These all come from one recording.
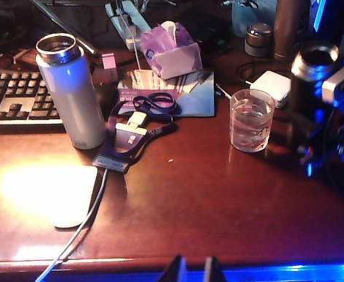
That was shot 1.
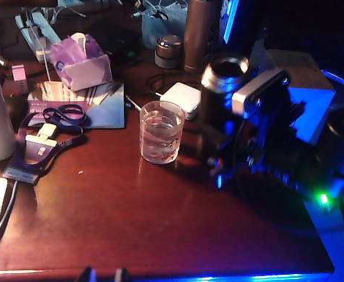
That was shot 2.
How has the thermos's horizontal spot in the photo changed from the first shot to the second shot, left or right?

Left.

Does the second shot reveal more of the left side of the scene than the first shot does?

No.

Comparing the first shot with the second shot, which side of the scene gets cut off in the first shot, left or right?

Right.

